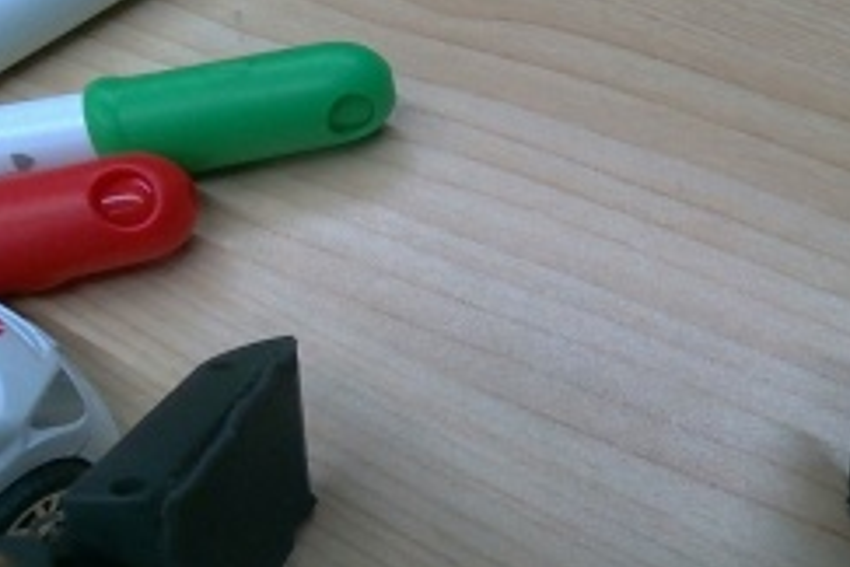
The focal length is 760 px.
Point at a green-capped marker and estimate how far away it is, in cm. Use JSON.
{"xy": [299, 99], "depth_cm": 12.2}
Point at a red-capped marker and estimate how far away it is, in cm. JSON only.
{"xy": [15, 232], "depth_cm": 10.8}
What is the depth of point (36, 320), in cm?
11.8
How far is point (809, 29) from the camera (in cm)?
15.2
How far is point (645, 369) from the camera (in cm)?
11.5
